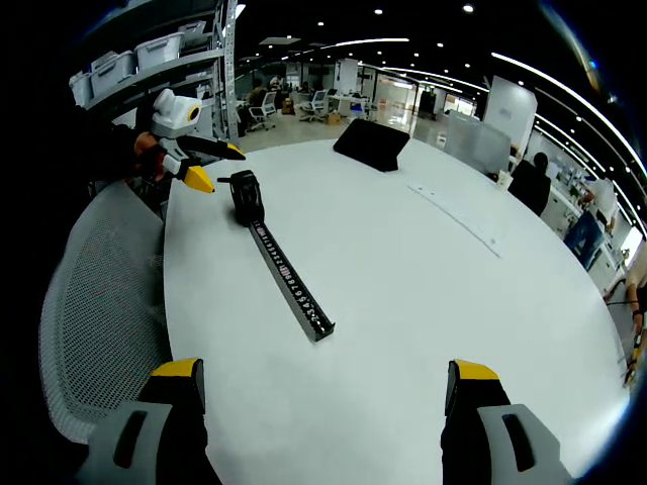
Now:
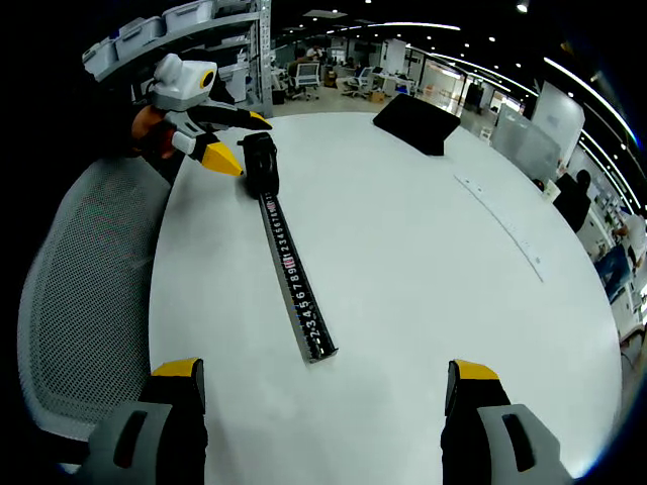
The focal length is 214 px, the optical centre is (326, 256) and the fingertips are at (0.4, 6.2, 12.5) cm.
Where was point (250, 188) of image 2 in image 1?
[239, 218]
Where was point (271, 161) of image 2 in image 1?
[257, 194]
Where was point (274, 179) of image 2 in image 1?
[260, 208]
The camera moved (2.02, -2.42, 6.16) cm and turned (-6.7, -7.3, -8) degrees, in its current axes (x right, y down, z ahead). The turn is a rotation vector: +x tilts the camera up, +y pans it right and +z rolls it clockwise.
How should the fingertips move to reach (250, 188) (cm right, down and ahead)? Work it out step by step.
In image 1: (239, 218)
Lens distortion: small
With the camera's turn undone = (239, 218) rotated by (6.7, 7.3, 8) degrees = (275, 184)
Parallax in x = 275 - 250 = 25 px
Pixels from centre = 275 - 326 = -51 px
Depth = (focal length · move right - pixels from centre · move ahead) / parallax = (214 · 2.02 - (-51) · 6.16) / 25 = (432.28 - (-314.16)) / 25 = 746.44 / 25 = 29.9 cm
Right of the camera ≈ -11.5 cm
Down from the camera ≈ -10.3 cm
Offset = (right, down, depth) - fingertips = (-11.5, -10.3, 29.9) - (0.4, 6.2, 12.5) = (-11.9, -16.5, 17.4) cm
If I closed now, would that point be between the fingertips? no
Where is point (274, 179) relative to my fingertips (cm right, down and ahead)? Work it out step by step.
In image 1: (260, 208)
Lens distortion: small
With the camera's turn undone = (260, 208) rotated by (6.7, 7.3, 8) degrees = (296, 176)
Parallax in x = 296 - 274 = 22 px
Pixels from centre = 296 - 326 = -30 px
Depth = (focal length · move right - pixels from centre · move ahead) / parallax = (214 · 2.02 - (-30) · 6.16) / 22 = (432.28 - (-184.8)) / 22 = 617.08 / 22 = 28.0 cm
Right of the camera ≈ -7.2 cm
Down from the camera ≈ -10.8 cm
Offset = (right, down, depth) - fingertips = (-7.2, -10.8, 28.0) - (0.4, 6.2, 12.5) = (-7.6, -17.0, 15.5) cm
If I closed now, would that point be between the fingertips? no
